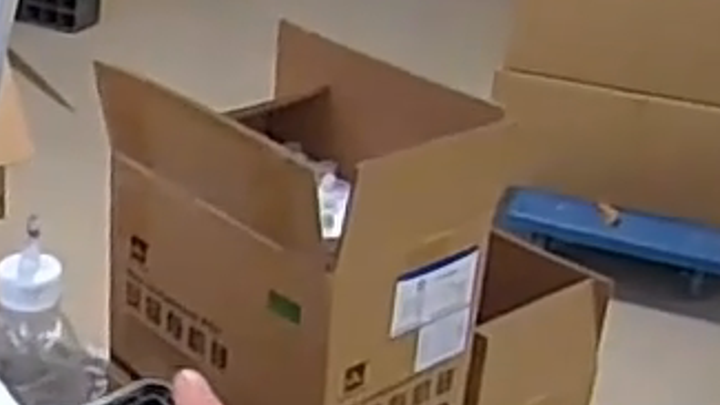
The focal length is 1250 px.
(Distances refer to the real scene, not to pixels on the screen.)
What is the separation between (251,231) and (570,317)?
1.592 feet

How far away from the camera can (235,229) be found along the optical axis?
114.3cm

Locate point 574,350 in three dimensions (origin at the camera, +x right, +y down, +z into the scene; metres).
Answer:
(0.246, 0.170, 1.466)

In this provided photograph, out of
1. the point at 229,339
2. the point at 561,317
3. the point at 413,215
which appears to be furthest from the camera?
the point at 561,317

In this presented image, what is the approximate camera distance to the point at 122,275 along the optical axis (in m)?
1.302

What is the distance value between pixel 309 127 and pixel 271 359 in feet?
0.989

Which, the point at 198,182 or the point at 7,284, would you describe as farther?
the point at 198,182

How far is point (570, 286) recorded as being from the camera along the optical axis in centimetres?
144.7

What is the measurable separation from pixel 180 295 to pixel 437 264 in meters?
0.260

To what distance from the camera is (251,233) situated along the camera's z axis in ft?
3.704

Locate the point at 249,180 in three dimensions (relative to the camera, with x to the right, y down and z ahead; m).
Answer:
(-0.097, -0.019, 1.092)

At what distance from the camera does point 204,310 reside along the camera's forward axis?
121.5 centimetres

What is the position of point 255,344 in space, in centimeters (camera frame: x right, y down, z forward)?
(-9.8, 13.3, 117.2)

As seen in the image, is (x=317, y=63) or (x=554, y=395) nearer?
(x=317, y=63)

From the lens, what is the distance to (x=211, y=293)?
1.201m

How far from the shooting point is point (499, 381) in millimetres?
1496

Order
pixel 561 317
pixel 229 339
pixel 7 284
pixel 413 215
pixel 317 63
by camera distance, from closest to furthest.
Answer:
pixel 7 284
pixel 413 215
pixel 229 339
pixel 317 63
pixel 561 317

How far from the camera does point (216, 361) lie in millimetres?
1208

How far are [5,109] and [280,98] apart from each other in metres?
0.897

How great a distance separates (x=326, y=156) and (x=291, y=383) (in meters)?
0.291

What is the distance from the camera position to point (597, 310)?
1.451 meters

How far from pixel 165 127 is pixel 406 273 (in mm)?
260

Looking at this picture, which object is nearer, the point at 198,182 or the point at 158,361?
the point at 198,182
